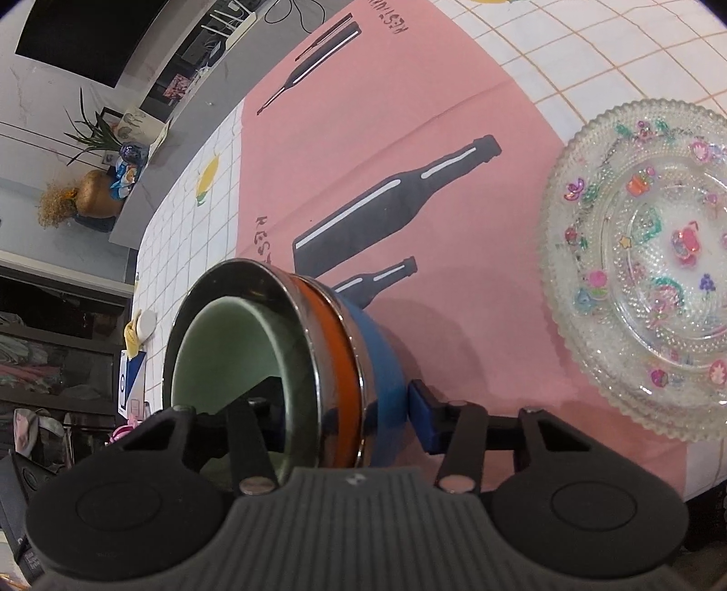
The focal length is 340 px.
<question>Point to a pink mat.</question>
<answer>(409, 137)</answer>
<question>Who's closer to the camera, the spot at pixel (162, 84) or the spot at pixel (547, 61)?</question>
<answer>The spot at pixel (547, 61)</answer>
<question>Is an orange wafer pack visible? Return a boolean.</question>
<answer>False</answer>
